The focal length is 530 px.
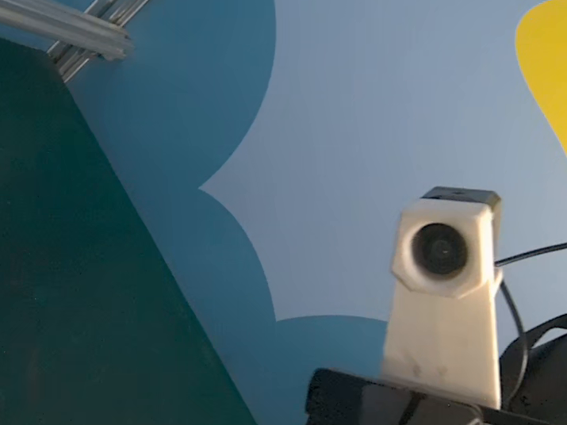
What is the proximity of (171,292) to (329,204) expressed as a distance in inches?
9.33

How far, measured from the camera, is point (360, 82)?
0.688 m

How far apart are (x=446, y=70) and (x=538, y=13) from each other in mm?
110

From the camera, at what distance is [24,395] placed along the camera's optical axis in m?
0.439

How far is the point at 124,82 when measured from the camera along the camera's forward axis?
776 millimetres

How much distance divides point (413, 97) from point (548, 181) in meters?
0.183

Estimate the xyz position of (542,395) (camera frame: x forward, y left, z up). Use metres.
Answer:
(0.260, -0.129, -0.086)

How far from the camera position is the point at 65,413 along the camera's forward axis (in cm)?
46.4

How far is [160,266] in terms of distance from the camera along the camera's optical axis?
711 mm

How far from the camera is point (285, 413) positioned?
0.722 meters

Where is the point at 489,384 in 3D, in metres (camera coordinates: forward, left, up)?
(0.207, -0.082, -0.065)

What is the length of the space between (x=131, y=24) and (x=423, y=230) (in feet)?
2.187

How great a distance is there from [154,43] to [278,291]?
1.197 ft

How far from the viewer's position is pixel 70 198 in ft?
2.063

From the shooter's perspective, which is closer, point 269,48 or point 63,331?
point 63,331

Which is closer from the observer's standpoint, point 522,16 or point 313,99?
point 522,16

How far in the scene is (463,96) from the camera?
2.145ft

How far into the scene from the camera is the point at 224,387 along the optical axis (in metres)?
0.688

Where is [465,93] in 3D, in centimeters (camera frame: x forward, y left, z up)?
(65.4, -21.6, 12.8)

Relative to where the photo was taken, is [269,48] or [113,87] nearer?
[269,48]

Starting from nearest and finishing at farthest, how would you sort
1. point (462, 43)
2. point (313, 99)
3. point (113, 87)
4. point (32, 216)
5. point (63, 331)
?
point (63, 331) < point (32, 216) < point (462, 43) < point (313, 99) < point (113, 87)

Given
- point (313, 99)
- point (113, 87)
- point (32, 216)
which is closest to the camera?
point (32, 216)

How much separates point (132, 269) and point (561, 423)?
0.522m
